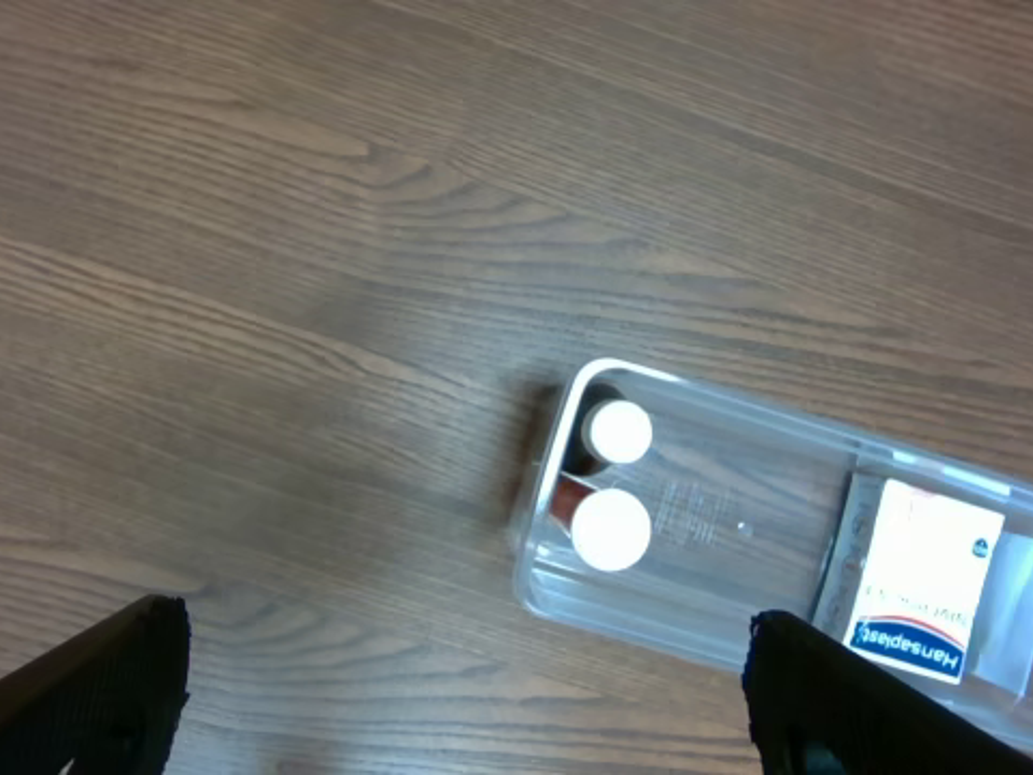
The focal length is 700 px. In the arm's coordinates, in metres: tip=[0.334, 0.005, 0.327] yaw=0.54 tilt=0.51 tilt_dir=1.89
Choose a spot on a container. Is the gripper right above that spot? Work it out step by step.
Container: pixel (756, 481)
Spot straight below the gripper: (397, 468)
Error right in the picture ≈ 0.232 m
Error up in the picture ≈ -0.006 m
Picture right, in the arm's axes = (cos(yaw), sin(yaw)) = (cos(0.54), sin(0.54)) = (0.858, 0.514)
Picture up, in the arm's axes = (-sin(yaw), cos(yaw)) = (-0.514, 0.858)
Move = error right * picture right + error up * picture up = 0.232 * (0.858, 0.514) + (-0.006) * (-0.514, 0.858) = (0.202, 0.114) m
Target = tip + move = (0.334, 0.005) + (0.202, 0.114) = (0.536, 0.119) m
Distance to move = sqrt(0.202^2 + 0.114^2) = 0.232 m
Lined up (within 0.02 m)? 0.232 >= 0.02, so no
